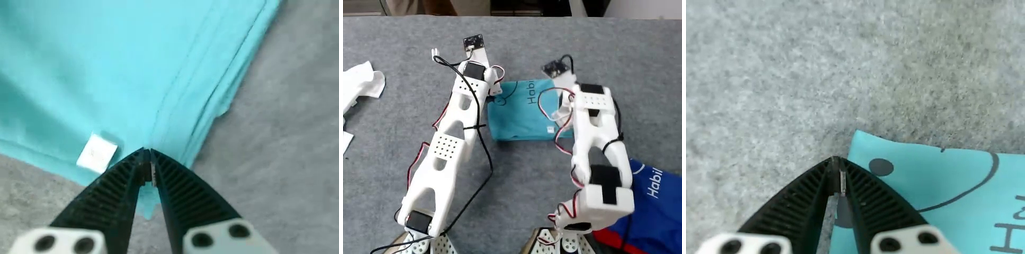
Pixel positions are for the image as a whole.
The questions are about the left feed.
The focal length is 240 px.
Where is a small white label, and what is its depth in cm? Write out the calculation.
Position in the image: (97, 153)
Opposite edges: (89, 168), (104, 139)
Size in pixels = √((104 − 89)² + (168 − 139)²) = 33 px
Actual size ≈ 2.1 cm
Depth = focal length × actual size / size in pixels = 240 × 2.1 / 33 = 15.3 cm
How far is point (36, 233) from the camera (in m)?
0.074
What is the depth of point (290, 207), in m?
0.173
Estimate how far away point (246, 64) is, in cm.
13.3
